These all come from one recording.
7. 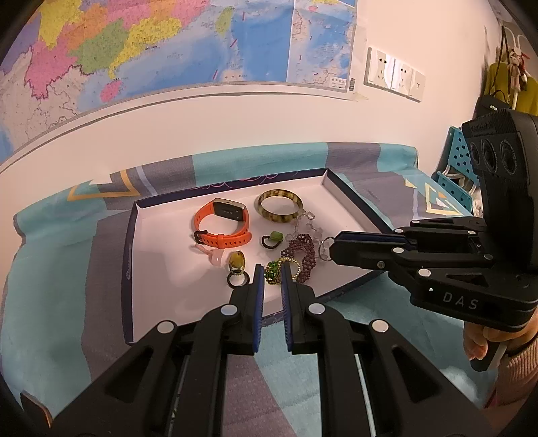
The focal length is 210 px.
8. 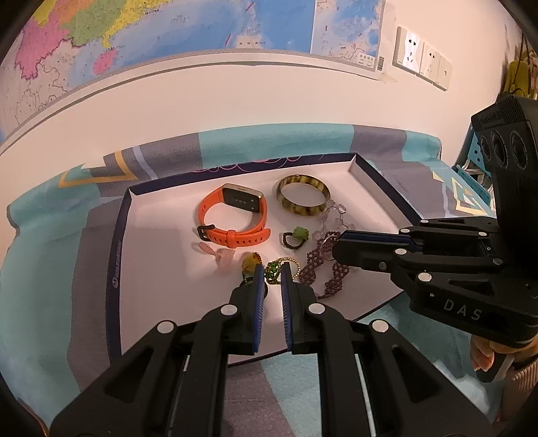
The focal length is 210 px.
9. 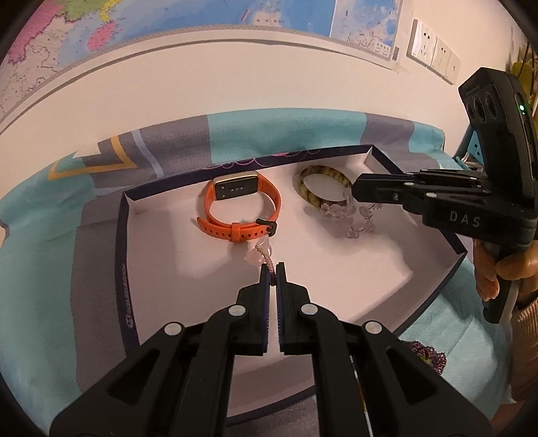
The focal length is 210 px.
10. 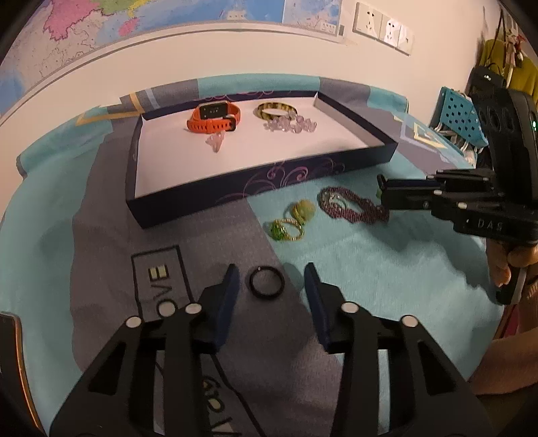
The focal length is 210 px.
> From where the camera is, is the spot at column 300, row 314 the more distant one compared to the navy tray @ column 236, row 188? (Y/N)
N
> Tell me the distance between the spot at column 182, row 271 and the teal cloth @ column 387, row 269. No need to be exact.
Roughly 0.15 meters
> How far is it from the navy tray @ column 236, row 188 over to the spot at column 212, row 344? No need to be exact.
Roughly 0.12 meters
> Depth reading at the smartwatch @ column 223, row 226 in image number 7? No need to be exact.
Roughly 0.25 meters
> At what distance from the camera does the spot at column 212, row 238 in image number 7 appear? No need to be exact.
Roughly 0.21 meters
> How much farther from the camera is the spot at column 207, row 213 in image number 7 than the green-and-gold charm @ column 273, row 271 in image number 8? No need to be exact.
0.12 meters
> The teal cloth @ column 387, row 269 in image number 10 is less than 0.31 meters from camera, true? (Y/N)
Y
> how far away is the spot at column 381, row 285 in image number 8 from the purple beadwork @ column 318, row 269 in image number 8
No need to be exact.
Roughly 0.06 meters
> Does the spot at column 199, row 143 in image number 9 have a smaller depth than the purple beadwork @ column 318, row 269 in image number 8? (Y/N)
N
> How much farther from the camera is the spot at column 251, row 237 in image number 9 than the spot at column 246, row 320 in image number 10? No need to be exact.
0.05 meters
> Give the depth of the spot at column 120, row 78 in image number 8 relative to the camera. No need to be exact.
Roughly 0.16 meters
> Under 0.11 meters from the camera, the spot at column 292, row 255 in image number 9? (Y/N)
N
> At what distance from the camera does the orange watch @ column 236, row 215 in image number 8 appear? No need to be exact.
Roughly 0.21 meters
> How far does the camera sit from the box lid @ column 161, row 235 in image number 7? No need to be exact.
Roughly 0.23 meters
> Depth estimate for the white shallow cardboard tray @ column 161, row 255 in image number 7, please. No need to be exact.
Roughly 0.21 meters
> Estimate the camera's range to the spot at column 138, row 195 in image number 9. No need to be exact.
Roughly 0.16 meters
